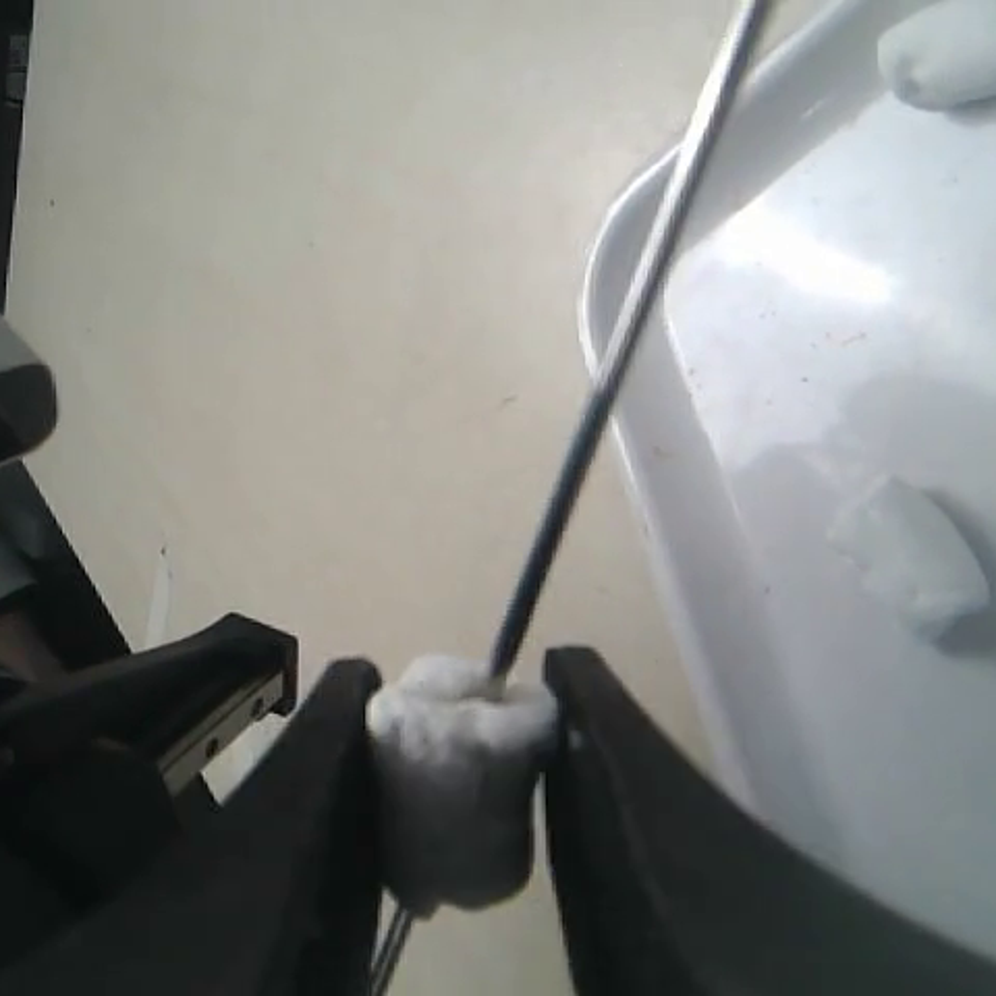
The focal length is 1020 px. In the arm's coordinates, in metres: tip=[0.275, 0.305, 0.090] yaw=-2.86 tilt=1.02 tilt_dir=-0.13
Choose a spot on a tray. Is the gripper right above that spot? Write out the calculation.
Tray: at (955, 312)
Where the gripper would land: (939, 659)
Gap right in the picture ≈ 0.001 m
Gap up in the picture ≈ 0.059 m
Picture right, in the arm's axes = (cos(yaw), sin(yaw)) = (cos(-2.86), sin(-2.86)) = (-0.961, -0.278)
Picture up, in the arm's axes = (-sin(yaw), cos(yaw)) = (0.278, -0.961)
Move = gap right × picture right + gap up × picture up = 0.001 × (-0.961, -0.278) + 0.059 × (0.278, -0.961) = (0.015, -0.057) m
Goal = tip + move = (0.275, 0.305) + (0.015, -0.057) = (0.290, 0.248) m
Distance to move = √(0.015² + (-0.057)²) = 0.059 m
Lined up (within 0.02 m)? 0.059 ≥ 0.02, so no
